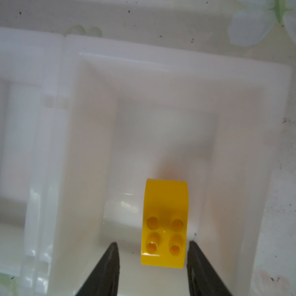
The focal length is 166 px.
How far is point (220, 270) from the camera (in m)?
0.105
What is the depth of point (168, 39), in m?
0.163
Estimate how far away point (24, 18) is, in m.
0.175
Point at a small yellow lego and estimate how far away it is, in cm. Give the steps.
Pixel: (164, 222)
Edges: (143, 222), (187, 225)
Size in pixels = √((187 − 143)² + (225 − 222)²) = 44 px
Actual size ≈ 3.1 cm
Distance = focal length × actual size / size in pixels = 166 × 3.1 / 44 = 11.7 cm
